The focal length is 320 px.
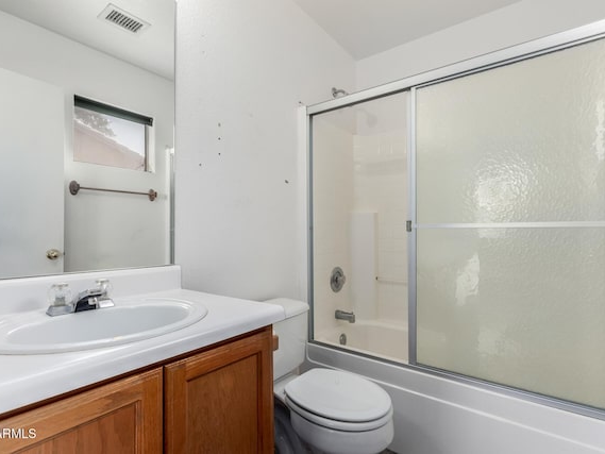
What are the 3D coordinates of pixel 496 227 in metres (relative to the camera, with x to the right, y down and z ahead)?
(0.85, 0.00, 1.42)

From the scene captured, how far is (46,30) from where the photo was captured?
1.00 meters

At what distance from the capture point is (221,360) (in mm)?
775

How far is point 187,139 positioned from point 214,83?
327mm

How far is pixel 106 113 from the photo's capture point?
3.78ft

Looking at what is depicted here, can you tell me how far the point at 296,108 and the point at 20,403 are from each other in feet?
6.18

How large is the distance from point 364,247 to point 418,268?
0.91m

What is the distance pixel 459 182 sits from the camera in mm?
1522

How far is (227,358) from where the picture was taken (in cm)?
79

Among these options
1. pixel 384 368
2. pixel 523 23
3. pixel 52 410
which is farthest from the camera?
pixel 523 23

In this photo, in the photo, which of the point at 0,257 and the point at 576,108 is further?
the point at 576,108

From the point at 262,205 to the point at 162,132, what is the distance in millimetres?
625

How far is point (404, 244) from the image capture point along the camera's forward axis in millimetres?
2441

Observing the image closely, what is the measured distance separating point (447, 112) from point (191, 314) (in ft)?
4.74

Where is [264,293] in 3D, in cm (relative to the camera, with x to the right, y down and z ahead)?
(-21, 36, 174)

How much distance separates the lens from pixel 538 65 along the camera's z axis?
1333 mm

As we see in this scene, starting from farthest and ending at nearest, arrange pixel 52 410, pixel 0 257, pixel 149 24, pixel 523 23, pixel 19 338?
1. pixel 523 23
2. pixel 149 24
3. pixel 0 257
4. pixel 19 338
5. pixel 52 410

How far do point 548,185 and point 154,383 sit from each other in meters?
1.54

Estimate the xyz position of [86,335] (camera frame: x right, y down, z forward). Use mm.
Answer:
(-597, 300, 888)

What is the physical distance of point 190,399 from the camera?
2.32 ft

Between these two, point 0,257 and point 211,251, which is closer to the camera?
point 0,257

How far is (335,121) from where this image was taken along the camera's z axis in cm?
227

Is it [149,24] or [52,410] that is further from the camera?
[149,24]
